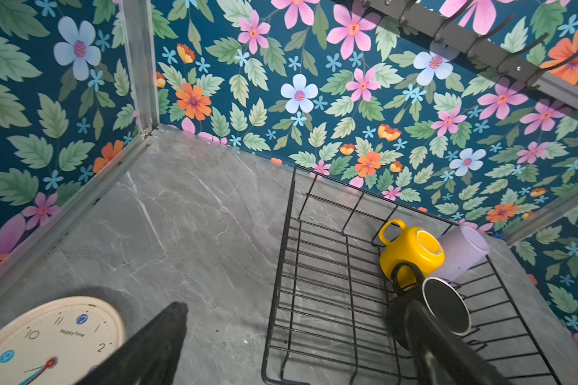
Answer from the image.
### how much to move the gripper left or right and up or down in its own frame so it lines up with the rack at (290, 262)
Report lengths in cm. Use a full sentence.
Aligning the claw with the rack at (290, 262) in the end effector's frame takes 0.9 cm left and 23.2 cm down.

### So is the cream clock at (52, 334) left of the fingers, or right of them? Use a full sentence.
Measured against the claw, the cream clock at (52, 334) lies left.

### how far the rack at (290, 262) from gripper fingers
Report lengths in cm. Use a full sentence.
From the fingertips, the distance to the rack at (290, 262) comes to 35.5 cm.

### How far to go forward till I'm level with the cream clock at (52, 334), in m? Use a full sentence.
Moving straight along its axis, the tool tip reaches the level of the cream clock at (52, 334) after 0.095 m.

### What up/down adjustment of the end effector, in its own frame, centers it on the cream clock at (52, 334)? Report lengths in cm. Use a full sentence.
For the arm to point straight at the cream clock at (52, 334), its up/down shift in gripper coordinates is 16.1 cm down.

